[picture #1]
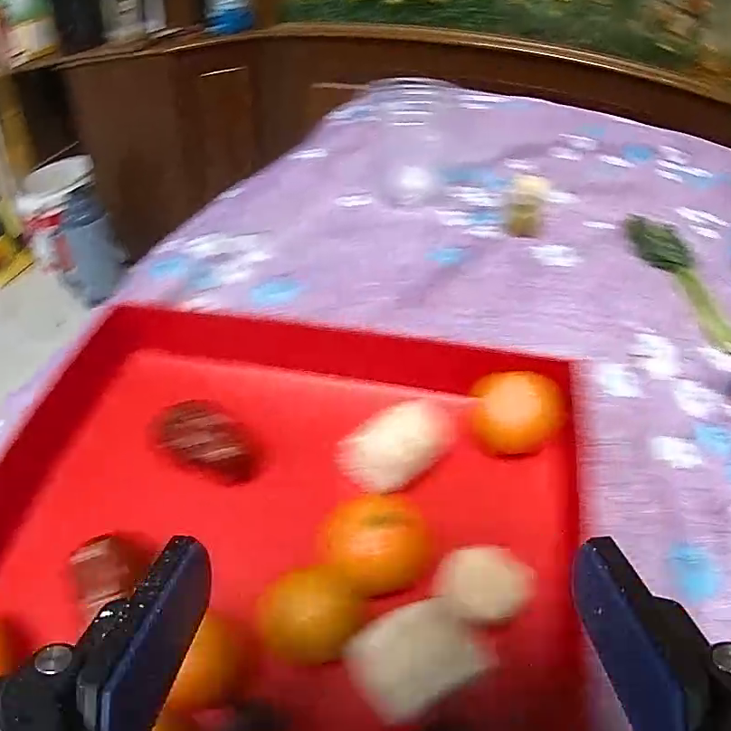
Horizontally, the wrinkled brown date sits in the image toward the left.
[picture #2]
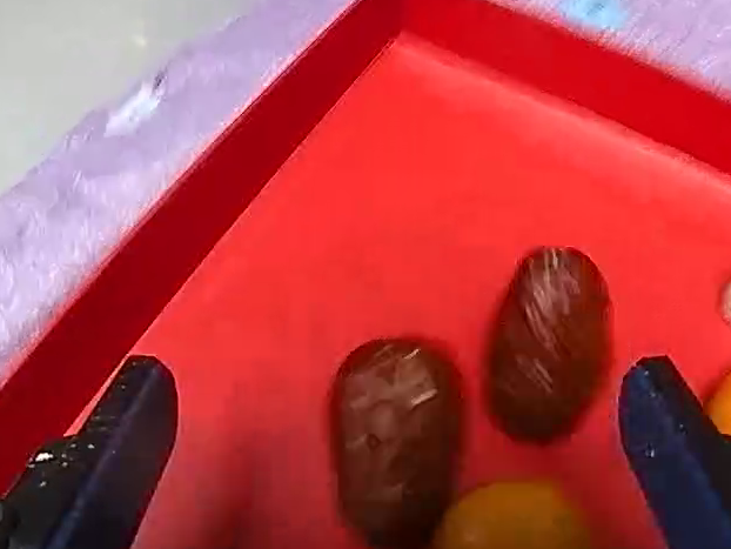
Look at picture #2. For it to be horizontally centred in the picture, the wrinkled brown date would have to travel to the left.
